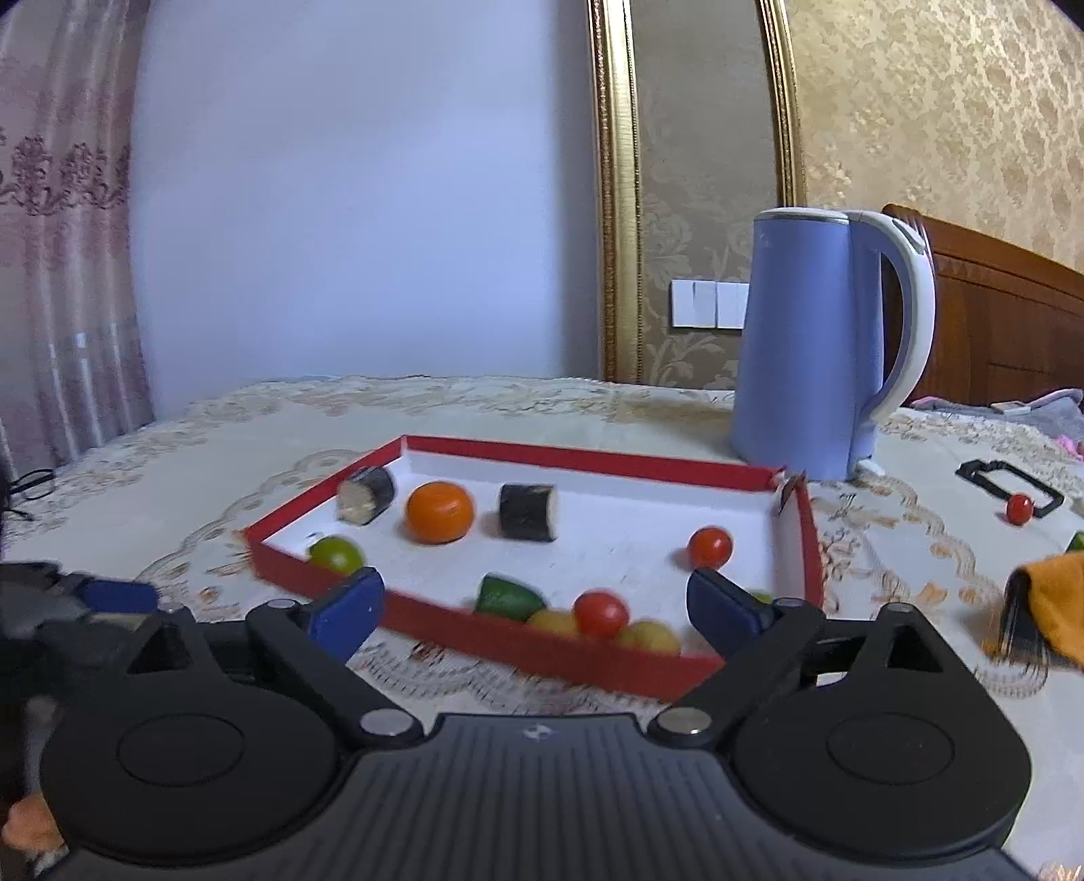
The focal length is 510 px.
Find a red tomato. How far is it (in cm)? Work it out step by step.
Pixel: (600, 613)
Endpoints: (574, 614), (629, 614)
Span in pixels = 629 - 574 = 55 px
Actual span: about 2.5 cm
Depth = focal length * actual span / span in pixels = 510 * 2.5 / 55 = 23.2 cm
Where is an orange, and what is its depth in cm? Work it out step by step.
Pixel: (438, 509)
Endpoints: (406, 512), (474, 512)
Span in pixels = 474 - 406 = 68 px
Actual span: about 4.4 cm
Depth = focal length * actual span / span in pixels = 510 * 4.4 / 68 = 33.0 cm
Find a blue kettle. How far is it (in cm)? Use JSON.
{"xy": [814, 393], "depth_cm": 37.3}
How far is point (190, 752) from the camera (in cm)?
4.2
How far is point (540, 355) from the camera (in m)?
1.043
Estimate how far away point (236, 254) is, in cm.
99.2
